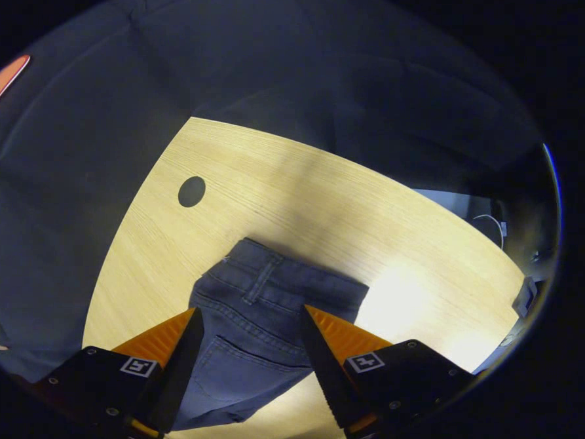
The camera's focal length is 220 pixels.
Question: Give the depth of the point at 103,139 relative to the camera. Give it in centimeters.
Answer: Approx. 17.8 centimeters

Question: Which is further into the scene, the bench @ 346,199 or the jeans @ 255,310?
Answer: The bench

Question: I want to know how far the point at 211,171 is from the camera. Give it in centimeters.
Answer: Approx. 29.1 centimeters

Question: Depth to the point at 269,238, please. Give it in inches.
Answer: Approx. 9.4 inches

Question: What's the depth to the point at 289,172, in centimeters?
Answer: Approx. 26.3 centimeters

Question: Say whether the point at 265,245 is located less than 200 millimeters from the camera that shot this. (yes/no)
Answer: No

